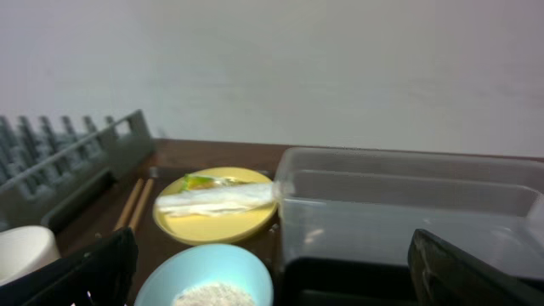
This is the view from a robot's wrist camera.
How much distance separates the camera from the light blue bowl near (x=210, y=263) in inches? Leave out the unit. 12.1
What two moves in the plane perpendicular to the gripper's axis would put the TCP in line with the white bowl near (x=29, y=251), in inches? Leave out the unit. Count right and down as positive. -9.2, 5.0
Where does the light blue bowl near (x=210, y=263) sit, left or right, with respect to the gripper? left
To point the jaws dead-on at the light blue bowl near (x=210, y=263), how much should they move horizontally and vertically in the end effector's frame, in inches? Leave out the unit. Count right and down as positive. -2.6, 6.6
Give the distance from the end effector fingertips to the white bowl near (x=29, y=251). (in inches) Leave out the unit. 11.6
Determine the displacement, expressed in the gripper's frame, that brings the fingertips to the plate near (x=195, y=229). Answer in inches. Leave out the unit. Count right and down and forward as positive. -4.1, 7.5, 9.2
